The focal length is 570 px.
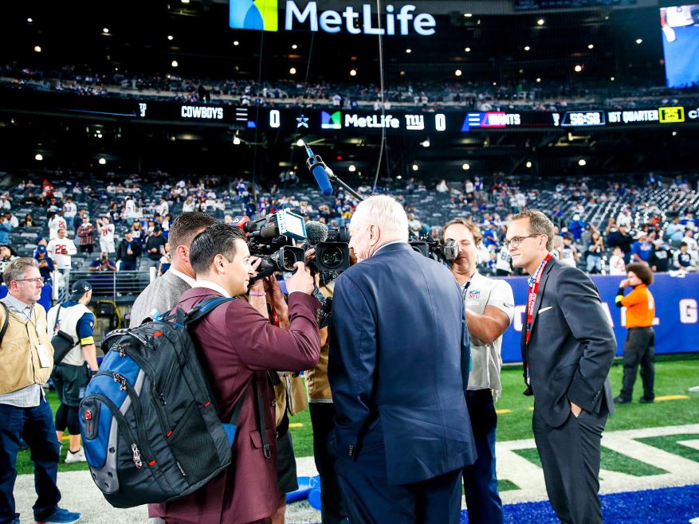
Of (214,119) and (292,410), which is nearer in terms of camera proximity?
(292,410)

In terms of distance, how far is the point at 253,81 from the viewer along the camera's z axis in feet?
89.3

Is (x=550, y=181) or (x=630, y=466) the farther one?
(x=550, y=181)

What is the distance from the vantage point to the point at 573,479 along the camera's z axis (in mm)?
2534

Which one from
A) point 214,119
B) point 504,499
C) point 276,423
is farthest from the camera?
point 214,119

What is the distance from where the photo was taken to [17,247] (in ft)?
51.8

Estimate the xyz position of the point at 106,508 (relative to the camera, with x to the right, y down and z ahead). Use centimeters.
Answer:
(-169, 172, 403)

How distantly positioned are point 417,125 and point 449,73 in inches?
361

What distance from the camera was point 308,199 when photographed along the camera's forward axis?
23571 mm

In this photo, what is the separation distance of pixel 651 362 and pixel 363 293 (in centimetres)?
634

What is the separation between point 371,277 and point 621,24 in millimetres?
27680

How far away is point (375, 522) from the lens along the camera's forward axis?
196 centimetres

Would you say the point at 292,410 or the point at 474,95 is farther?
the point at 474,95

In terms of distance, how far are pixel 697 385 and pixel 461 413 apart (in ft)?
23.6

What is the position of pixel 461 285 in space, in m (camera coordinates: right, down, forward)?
(0.67, 0.14, 3.40)

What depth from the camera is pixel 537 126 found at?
21882 millimetres

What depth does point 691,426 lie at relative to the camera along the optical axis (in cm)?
564

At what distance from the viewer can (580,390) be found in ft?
8.26

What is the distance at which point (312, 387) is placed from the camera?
2892mm

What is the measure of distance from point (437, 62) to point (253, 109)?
11669mm

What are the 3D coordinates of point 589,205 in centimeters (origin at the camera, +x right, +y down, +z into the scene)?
(968, -227, 2281)

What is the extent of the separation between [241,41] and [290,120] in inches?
334

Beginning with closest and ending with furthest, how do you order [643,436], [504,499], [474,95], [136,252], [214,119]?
[504,499] → [643,436] → [136,252] → [214,119] → [474,95]
